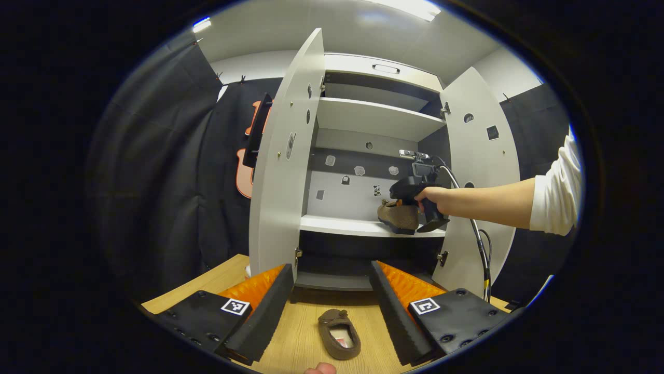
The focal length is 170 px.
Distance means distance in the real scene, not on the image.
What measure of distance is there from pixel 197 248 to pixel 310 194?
2.710 ft

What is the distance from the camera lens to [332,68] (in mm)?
472

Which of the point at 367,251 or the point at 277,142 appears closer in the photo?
the point at 277,142

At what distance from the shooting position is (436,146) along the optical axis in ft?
1.69

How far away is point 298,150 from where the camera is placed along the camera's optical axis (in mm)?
299

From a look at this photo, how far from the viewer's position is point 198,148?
0.71m

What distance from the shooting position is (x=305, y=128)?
333 mm

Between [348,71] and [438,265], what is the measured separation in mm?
821

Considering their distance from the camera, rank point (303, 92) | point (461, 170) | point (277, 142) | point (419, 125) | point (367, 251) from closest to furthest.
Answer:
point (277, 142), point (303, 92), point (461, 170), point (419, 125), point (367, 251)

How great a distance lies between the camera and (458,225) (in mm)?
345

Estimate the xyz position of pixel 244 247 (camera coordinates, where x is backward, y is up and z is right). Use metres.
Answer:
(-0.922, -0.425, -0.564)

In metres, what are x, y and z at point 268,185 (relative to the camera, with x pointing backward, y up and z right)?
(-0.182, 0.006, -0.072)

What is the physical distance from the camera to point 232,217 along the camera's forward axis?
0.90 meters

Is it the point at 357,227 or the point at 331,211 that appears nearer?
the point at 357,227

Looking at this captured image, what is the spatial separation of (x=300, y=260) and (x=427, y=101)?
0.95 m

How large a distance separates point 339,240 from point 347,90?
761 mm

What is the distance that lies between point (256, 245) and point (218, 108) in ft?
3.87

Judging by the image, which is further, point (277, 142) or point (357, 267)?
point (357, 267)

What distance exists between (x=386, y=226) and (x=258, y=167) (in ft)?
1.38

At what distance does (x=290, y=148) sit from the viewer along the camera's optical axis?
0.831 feet

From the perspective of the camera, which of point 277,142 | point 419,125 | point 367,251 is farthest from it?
point 367,251

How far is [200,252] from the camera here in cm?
72.3

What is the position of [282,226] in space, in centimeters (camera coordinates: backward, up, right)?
(-24.5, -6.3, -7.5)
